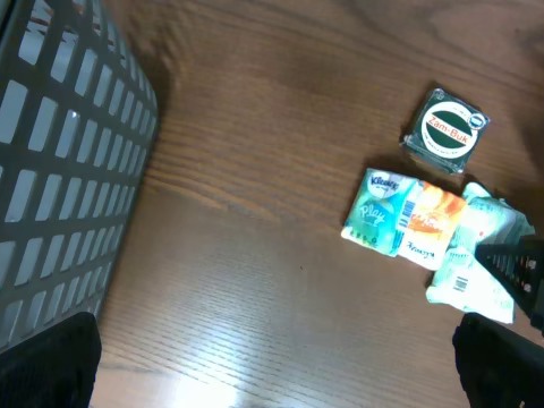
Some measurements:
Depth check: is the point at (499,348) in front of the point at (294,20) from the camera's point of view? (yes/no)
Yes
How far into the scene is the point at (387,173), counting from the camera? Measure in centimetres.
34.9
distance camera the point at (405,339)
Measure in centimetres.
37.4
